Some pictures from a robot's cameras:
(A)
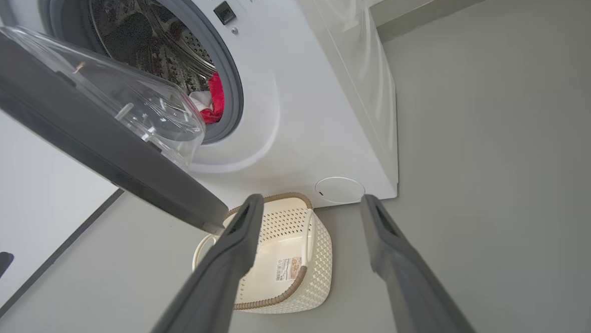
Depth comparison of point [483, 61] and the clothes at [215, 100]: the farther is point [483, 61].
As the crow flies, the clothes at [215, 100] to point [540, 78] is 694mm.
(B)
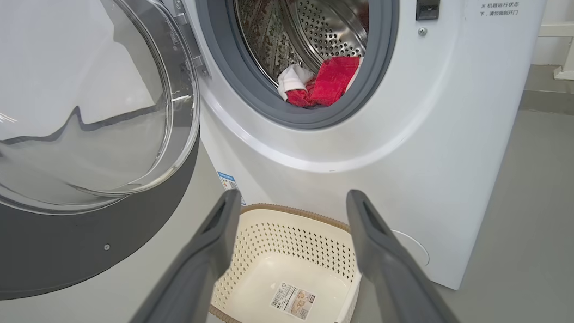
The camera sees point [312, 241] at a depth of 541mm.
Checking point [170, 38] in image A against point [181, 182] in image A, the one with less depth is point [181, 182] in image A.
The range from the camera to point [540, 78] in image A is 491mm.
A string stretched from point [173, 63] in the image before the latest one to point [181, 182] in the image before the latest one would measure 578mm.
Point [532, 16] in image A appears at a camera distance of 596mm.
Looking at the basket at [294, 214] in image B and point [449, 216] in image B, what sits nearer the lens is point [449, 216] in image B.
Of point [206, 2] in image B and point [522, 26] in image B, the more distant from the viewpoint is point [206, 2] in image B.
